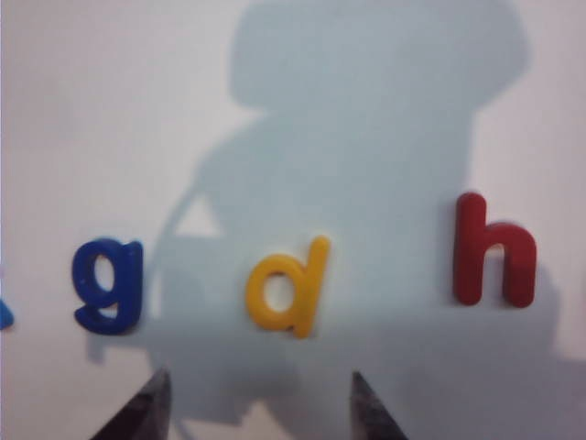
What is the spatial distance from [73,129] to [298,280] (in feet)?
0.298

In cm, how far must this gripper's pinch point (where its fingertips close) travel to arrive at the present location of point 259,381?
4.6

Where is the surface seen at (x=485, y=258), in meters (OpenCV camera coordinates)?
(0.055, 0.012, 0.122)

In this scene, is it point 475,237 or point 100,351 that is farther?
point 100,351

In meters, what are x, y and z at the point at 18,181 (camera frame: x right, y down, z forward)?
(-0.098, -0.013, 0.146)

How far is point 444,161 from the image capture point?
0.121m

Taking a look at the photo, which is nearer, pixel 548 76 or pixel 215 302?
pixel 548 76

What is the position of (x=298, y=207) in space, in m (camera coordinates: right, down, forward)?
(0.000, -0.003, 0.130)

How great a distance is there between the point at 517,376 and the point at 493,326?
1.7cm

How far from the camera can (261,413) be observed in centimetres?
14.0

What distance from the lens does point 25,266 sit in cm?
14.9

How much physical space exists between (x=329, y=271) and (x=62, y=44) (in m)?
0.115

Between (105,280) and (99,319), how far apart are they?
0.013m

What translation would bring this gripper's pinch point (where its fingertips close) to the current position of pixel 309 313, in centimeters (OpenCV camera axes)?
(1.3, -0.8, 3.3)

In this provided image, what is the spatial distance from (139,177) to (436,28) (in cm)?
10.2

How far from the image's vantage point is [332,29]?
0.123 metres

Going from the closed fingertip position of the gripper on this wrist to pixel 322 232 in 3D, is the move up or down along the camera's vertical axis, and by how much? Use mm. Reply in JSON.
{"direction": "up", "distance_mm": 33}

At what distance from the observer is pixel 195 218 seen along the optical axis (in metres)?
0.136

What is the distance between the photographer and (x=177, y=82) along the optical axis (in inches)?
5.22

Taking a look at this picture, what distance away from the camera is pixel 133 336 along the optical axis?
0.476 feet

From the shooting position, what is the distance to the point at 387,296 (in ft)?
0.421

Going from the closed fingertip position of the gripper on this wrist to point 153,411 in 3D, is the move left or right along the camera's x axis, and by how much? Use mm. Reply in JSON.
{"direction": "left", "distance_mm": 20}

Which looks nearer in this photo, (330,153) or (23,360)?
(330,153)

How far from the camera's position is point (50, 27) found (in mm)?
138
